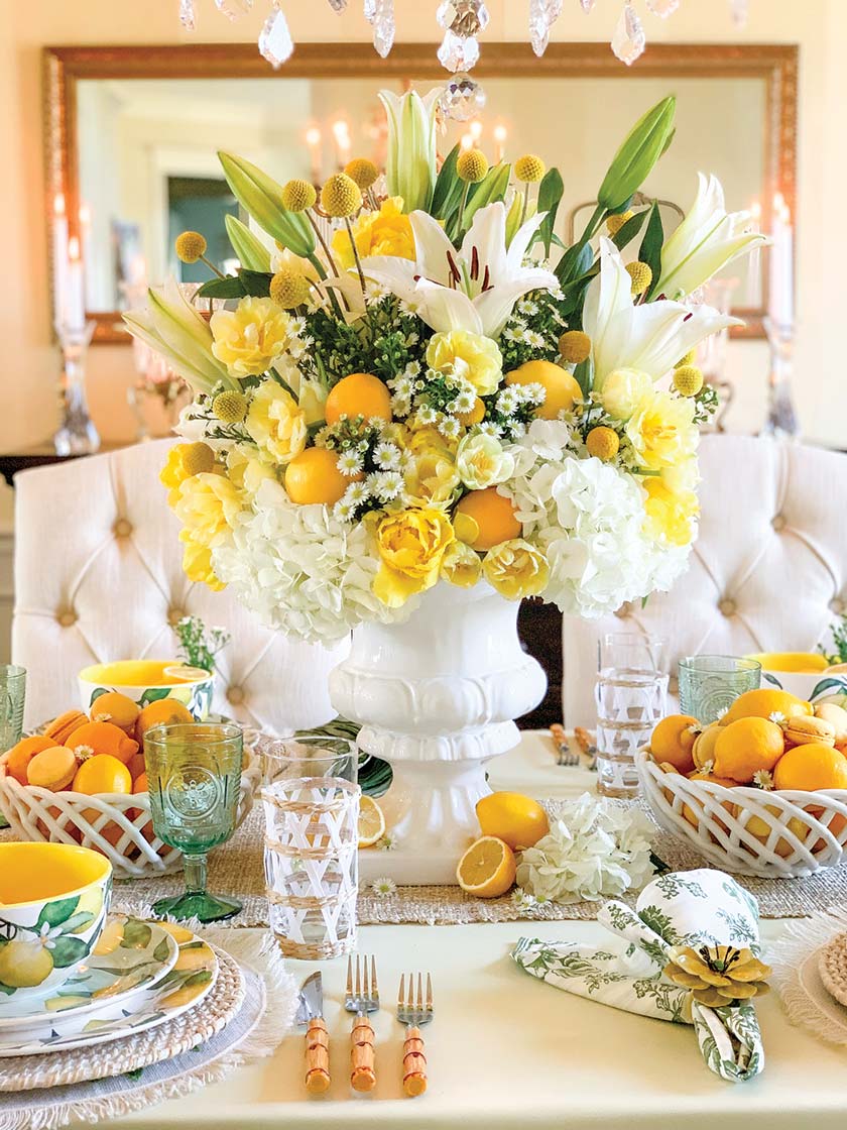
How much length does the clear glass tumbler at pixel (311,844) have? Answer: 0.17 meters
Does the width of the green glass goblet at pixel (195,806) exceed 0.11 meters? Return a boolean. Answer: false
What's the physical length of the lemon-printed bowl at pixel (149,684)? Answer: 0.13 meters
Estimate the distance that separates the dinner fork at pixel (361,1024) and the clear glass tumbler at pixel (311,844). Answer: 0.18 meters
